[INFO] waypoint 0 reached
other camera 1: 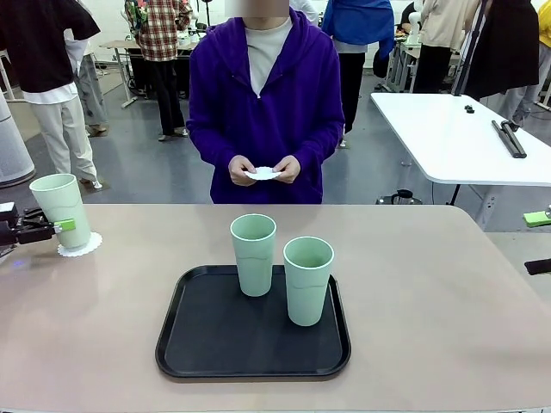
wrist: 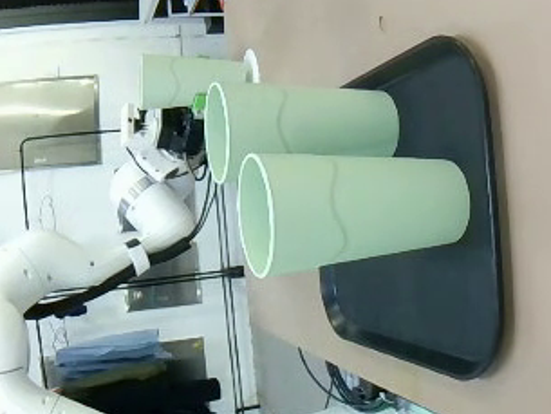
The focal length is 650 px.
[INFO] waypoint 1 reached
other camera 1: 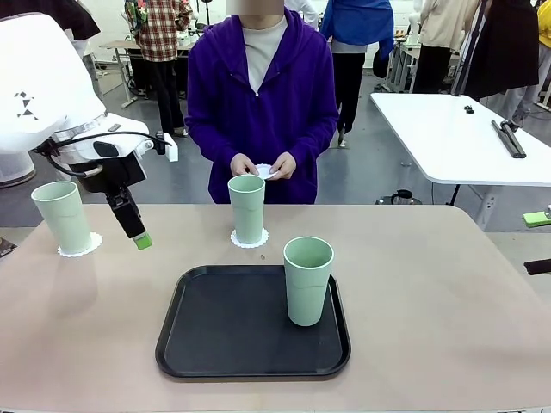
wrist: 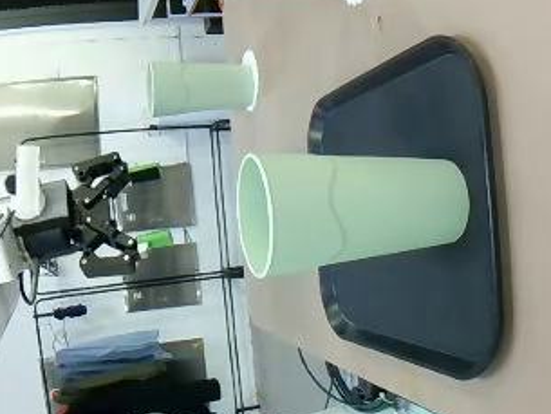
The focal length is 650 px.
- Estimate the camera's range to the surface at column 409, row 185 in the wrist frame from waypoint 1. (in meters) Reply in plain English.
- Roughly 0.46 m.
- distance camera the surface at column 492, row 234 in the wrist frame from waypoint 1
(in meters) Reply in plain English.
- Around 0.44 m.
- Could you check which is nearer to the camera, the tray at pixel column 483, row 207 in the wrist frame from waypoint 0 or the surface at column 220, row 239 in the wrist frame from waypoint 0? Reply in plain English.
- The tray at pixel column 483, row 207 in the wrist frame from waypoint 0 is the nearer one.
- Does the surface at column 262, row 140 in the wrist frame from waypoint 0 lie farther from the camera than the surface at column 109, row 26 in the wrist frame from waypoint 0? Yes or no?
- No.
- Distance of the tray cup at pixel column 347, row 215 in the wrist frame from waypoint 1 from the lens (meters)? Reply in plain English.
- Close to 0.44 m.
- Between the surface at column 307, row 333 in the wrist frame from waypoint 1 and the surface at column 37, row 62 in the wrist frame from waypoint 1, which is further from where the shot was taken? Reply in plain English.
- The surface at column 37, row 62 in the wrist frame from waypoint 1 is the more distant one.
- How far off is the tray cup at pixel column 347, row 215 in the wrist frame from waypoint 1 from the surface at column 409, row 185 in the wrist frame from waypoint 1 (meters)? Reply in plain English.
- 0.06 m
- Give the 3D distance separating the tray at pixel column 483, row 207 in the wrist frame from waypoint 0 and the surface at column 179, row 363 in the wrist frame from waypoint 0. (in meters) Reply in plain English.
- My estimate is 3.93 m.
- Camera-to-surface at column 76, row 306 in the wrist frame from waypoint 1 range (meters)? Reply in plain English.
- Close to 4.03 m.
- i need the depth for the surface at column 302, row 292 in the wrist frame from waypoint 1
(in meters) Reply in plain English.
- 0.86 m or so.
